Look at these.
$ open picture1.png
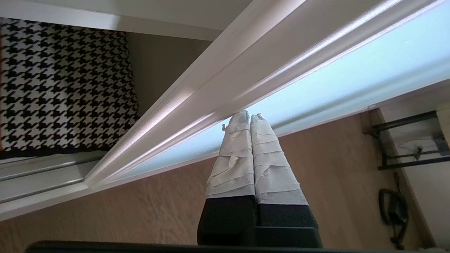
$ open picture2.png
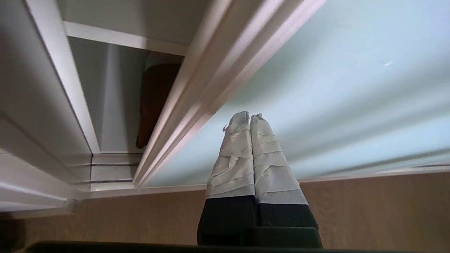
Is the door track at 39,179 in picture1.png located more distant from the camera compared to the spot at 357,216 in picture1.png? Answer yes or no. no
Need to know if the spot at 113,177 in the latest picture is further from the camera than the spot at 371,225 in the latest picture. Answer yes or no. no
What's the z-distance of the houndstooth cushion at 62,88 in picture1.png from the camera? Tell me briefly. Roughly 44.1 cm from the viewpoint.
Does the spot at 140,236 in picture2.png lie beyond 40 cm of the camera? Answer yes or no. yes
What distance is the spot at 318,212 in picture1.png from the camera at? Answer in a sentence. I'd say 114.7 cm.
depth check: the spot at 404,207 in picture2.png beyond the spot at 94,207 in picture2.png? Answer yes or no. yes
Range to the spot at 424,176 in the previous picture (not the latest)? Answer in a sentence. Its depth is about 170.8 cm.
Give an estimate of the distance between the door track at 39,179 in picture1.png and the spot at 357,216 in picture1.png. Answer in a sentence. They're about 151.7 cm apart.
